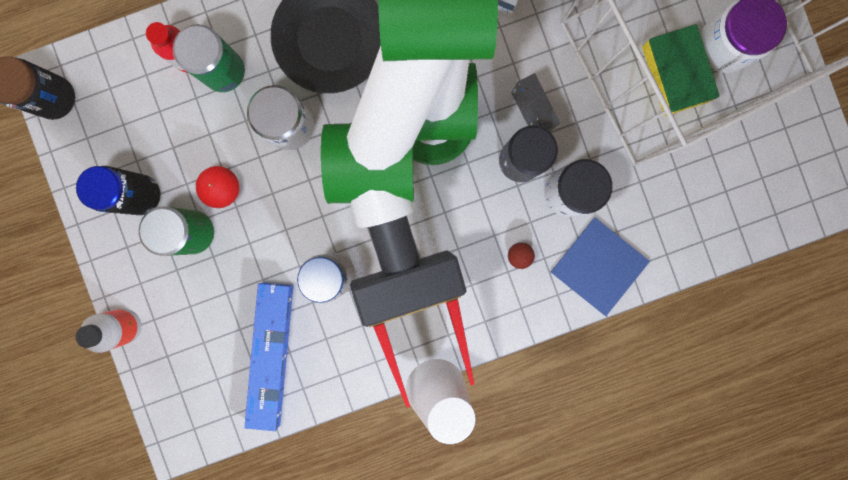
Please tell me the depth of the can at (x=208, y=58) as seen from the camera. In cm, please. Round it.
90 centimeters

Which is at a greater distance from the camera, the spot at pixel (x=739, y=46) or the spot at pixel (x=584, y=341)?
the spot at pixel (x=584, y=341)

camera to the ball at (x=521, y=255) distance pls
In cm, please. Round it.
98 centimeters

